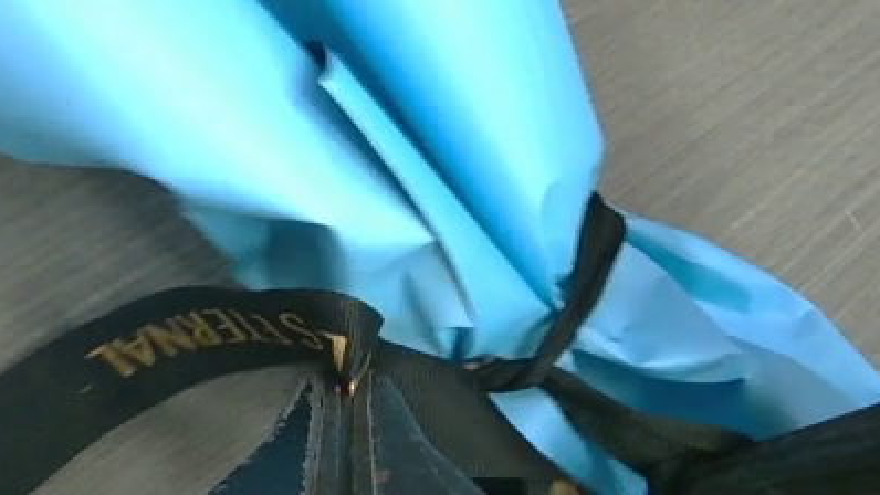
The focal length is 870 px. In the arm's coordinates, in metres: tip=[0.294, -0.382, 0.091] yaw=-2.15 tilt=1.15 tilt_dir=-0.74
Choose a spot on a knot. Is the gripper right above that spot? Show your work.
Knot: at (600, 237)
Spot straight below the gripper: (253, 427)
Error right in the picture ≈ 0.067 m
Error up in the picture ≈ 0.040 m
Picture right, in the arm's axes = (cos(yaw), sin(yaw)) = (cos(-2.15), sin(-2.15)) = (-0.547, -0.837)
Picture up, in the arm's axes = (-sin(yaw), cos(yaw)) = (0.837, -0.547)
Move = error right · picture right + error up · picture up = 0.067 · (-0.547, -0.837) + 0.040 · (0.837, -0.547) = (-0.003, -0.078) m
Goal = tip + move = (0.294, -0.382) + (-0.003, -0.078) = (0.291, -0.460) m
Length of the move = √((-0.003)² + (-0.078)²) = 0.078 m
Lined up (within 0.02 m)? 0.078 ≥ 0.02, so no
